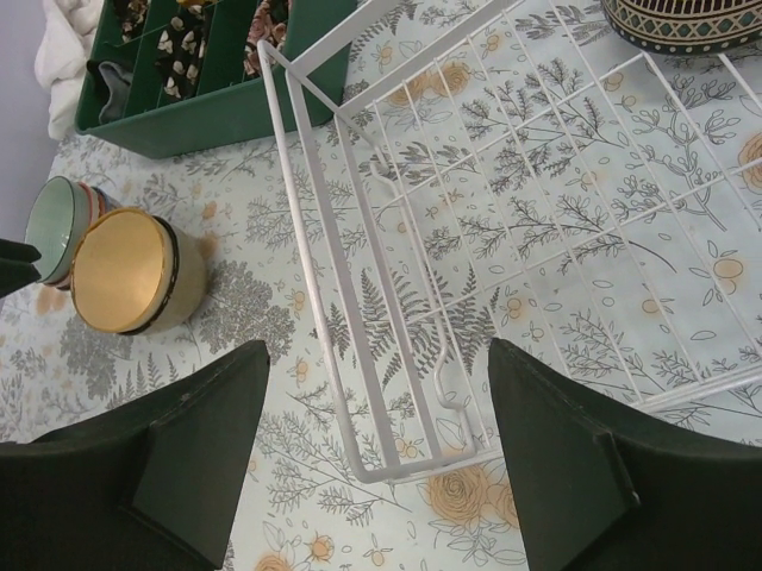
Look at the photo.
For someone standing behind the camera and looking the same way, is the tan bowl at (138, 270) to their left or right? left
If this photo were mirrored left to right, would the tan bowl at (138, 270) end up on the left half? no
